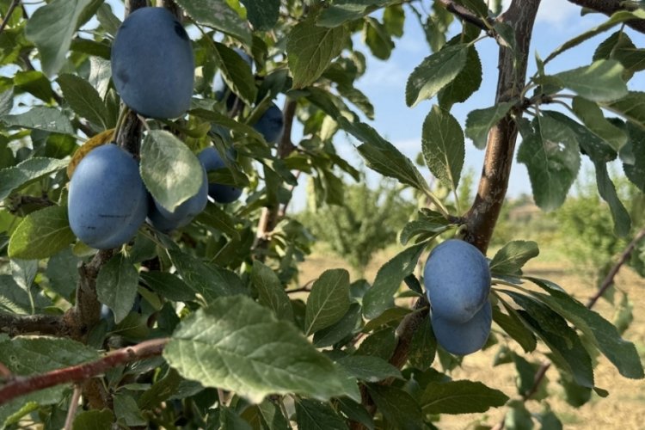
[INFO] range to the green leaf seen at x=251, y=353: 13.4 inches
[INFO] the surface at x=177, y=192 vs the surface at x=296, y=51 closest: The surface at x=177, y=192
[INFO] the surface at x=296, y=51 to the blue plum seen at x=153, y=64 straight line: 4.1 inches
